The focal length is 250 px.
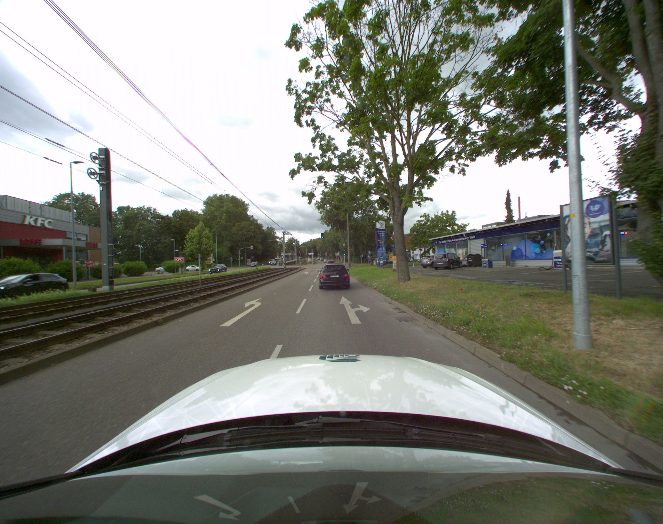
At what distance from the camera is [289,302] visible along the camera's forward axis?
32.0 feet

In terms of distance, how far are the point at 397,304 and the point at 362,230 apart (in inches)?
1302

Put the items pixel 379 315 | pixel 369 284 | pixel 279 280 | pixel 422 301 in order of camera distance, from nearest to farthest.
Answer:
pixel 379 315
pixel 422 301
pixel 369 284
pixel 279 280

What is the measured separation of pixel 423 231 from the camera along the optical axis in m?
49.2

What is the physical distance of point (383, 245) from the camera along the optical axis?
134ft

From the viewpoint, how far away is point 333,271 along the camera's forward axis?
42.8ft

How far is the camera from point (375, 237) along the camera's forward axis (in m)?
44.5

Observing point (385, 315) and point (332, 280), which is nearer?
point (385, 315)

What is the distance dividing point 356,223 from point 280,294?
28916 millimetres

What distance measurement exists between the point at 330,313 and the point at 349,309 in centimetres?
86

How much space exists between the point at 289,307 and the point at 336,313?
195cm

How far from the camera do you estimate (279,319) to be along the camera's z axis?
6799 mm

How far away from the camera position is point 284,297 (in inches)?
432

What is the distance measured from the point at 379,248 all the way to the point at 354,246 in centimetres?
865

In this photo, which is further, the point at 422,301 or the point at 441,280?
the point at 441,280

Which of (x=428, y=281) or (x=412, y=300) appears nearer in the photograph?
(x=412, y=300)

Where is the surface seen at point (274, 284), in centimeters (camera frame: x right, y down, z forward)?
(-420, 159, 1700)

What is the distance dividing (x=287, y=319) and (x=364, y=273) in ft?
53.4

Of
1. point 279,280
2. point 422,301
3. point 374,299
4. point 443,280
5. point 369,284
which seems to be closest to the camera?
point 422,301

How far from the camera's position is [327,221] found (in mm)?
41256

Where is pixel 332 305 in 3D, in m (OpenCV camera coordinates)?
(-0.13, 1.58, 8.90)

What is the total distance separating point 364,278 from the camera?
17730 millimetres

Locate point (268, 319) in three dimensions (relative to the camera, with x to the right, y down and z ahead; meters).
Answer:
(-1.86, 1.59, 6.80)
